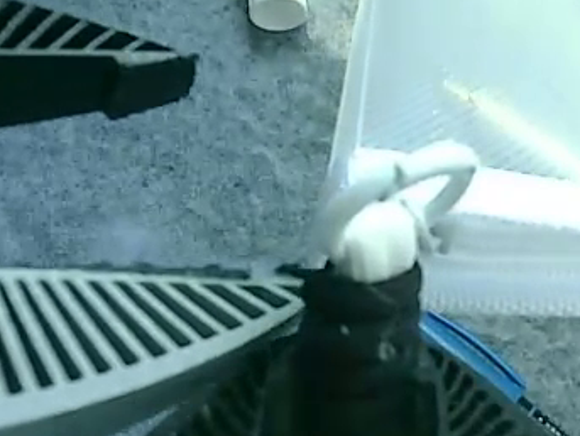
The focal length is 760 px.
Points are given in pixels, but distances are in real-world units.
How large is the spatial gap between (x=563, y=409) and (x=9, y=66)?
0.566ft

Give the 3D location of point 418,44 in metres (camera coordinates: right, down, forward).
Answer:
(0.045, -0.061, 0.264)

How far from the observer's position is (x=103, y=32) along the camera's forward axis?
13.2 cm

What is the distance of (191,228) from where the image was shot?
253 millimetres

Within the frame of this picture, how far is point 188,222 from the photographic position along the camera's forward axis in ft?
0.832

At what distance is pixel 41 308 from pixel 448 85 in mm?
186

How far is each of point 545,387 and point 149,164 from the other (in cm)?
14.6

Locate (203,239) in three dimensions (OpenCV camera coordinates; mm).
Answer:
(-27, 7, 251)

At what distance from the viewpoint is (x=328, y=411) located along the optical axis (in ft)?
0.356

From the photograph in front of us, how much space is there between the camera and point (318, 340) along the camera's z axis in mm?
106

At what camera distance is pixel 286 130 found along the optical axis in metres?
0.260

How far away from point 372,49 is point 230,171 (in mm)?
65

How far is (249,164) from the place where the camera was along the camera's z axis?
0.258m

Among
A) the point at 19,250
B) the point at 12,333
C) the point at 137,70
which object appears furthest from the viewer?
the point at 19,250

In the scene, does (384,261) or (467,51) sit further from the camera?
(467,51)

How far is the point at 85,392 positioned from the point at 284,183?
163 mm

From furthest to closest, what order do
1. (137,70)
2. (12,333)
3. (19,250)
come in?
1. (19,250)
2. (137,70)
3. (12,333)

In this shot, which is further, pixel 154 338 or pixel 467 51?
pixel 467 51

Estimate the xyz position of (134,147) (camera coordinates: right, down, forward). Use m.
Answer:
(-0.051, -0.024, 0.266)

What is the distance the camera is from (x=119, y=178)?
0.263 meters

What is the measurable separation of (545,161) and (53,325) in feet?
0.602

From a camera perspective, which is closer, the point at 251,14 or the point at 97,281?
the point at 97,281

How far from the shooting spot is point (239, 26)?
0.277 m
